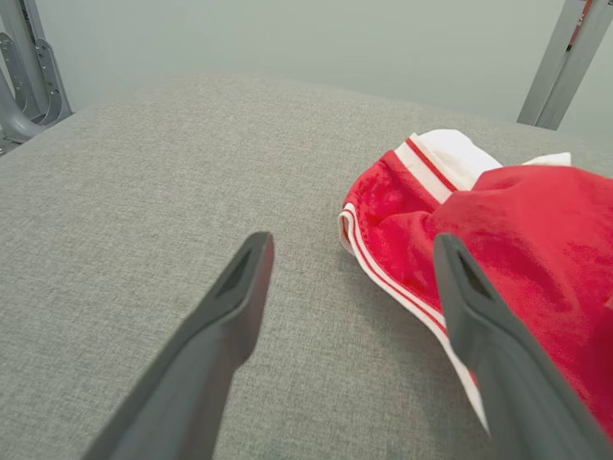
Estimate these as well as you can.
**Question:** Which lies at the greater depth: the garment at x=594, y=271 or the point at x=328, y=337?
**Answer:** The point at x=328, y=337

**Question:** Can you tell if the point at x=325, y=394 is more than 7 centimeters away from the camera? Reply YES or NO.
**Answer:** YES

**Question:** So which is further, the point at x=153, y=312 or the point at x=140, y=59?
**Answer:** The point at x=140, y=59

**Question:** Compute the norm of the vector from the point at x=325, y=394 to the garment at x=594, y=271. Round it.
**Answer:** 12 centimeters

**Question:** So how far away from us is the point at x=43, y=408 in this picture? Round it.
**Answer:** 17 centimeters

